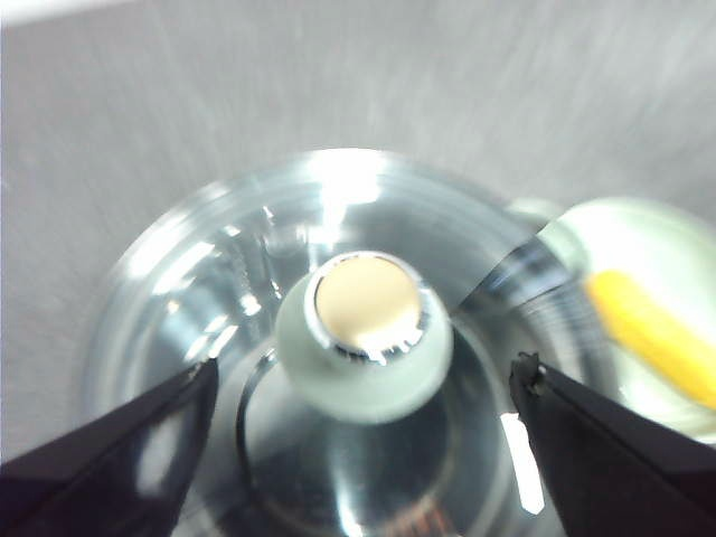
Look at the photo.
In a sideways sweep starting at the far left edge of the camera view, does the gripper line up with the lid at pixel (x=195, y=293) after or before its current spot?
Before

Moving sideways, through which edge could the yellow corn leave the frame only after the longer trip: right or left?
Left

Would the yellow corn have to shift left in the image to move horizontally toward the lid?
Yes

